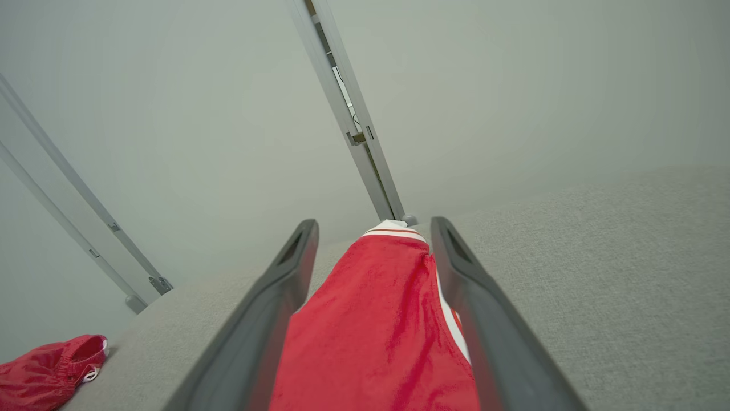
Input: Of point (639,275) and point (114,24), which one is farther from the camera?
[A] point (639,275) [B] point (114,24)
Output: B
Input: Camera-to-point (591,260) range?
[A] 28 centimetres [B] 51 centimetres [C] 8 centimetres [D] 15 centimetres
Output: A
Input: How far into the scene is point (214,122), counting from the camera?
[A] 75 centimetres [B] 35 centimetres
Output: A
Input: How far from the camera would you say point (257,261) is?
[A] 166 centimetres [B] 97 centimetres
Output: B
Input: Compare the depth of point (515,70) and point (680,279); which is closer to the camera?
[A] point (515,70) [B] point (680,279)
Output: B
Input: Let me check the distance from point (515,70) to point (639,275).
[A] 21 centimetres [B] 10 centimetres [C] 102 centimetres [D] 47 centimetres
Output: D
Input: how far apart point (680,279) and point (257,261)
[A] 99 centimetres [B] 41 centimetres [C] 64 centimetres
Output: A
